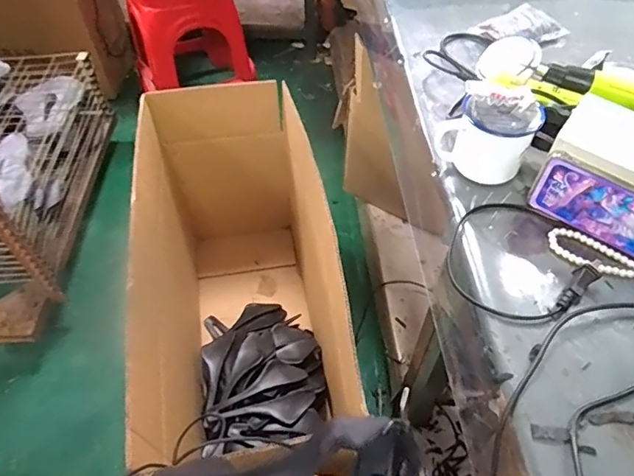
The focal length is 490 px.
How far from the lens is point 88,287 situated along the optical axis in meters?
1.443

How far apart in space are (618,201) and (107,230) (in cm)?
142.7

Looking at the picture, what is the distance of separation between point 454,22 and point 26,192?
1.056 m

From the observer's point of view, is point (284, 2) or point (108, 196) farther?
point (284, 2)

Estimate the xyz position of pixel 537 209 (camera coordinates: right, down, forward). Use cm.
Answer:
(24.8, -3.2, 53.7)

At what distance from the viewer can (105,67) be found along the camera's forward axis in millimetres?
1992

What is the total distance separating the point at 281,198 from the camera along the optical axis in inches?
56.03

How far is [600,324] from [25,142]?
142.0 centimetres

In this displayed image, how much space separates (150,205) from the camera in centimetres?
107.2

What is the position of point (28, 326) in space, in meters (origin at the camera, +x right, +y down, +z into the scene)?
(-0.703, 0.217, 1.246)

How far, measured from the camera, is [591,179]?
47.4 cm

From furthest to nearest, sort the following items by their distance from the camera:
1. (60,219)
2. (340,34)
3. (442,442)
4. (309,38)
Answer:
(309,38) > (340,34) > (60,219) > (442,442)

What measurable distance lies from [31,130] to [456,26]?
1.182 meters

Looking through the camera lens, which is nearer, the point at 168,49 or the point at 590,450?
the point at 590,450

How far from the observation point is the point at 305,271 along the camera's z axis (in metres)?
1.428

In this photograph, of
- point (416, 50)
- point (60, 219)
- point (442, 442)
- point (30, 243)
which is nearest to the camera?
point (416, 50)

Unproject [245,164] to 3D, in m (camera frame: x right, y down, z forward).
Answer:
(-0.189, -0.196, 1.327)

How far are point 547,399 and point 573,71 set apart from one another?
431 millimetres

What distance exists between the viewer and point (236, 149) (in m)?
1.281

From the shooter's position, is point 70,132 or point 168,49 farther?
point 168,49

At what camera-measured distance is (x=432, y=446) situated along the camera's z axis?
1.029 meters

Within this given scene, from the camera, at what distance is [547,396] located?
41.4cm

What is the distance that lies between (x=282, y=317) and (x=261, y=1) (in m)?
1.460
